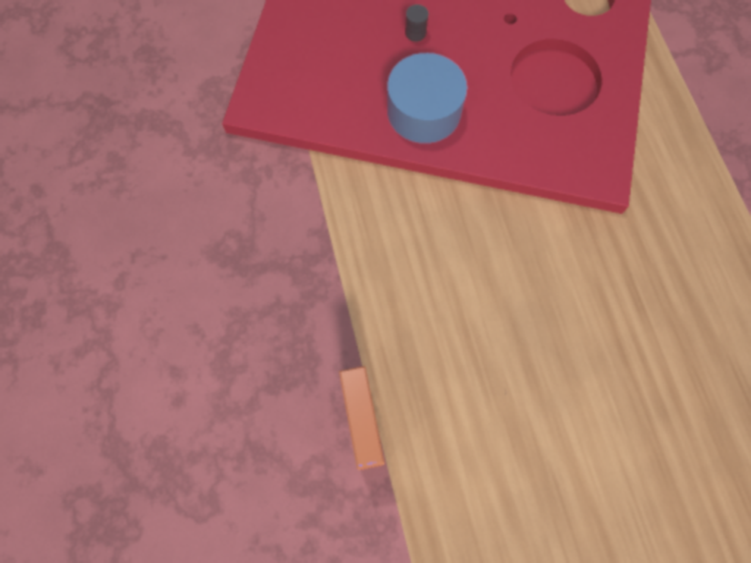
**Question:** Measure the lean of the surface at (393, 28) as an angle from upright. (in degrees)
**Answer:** About 90 deg

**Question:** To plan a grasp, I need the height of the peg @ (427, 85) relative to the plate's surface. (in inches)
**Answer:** About 0.8 in

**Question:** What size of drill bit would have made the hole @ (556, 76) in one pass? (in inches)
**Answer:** About 2.0 in

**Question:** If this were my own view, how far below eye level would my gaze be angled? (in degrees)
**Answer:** About 72 deg

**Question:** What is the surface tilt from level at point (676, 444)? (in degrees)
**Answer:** About 0 deg

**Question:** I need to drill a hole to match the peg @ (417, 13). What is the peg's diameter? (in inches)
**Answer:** About 0.5 in

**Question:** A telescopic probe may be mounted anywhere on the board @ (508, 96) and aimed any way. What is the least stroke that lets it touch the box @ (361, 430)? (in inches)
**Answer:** About 4.6 in

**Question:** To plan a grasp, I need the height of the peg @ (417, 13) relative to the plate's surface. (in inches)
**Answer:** About 0.6 in

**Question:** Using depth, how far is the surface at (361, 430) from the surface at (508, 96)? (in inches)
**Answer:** About 7.9 in

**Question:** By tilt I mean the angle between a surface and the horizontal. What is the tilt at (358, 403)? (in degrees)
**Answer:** About 0 deg

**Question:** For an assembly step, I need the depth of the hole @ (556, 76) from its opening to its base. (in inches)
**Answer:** About 0.3 in

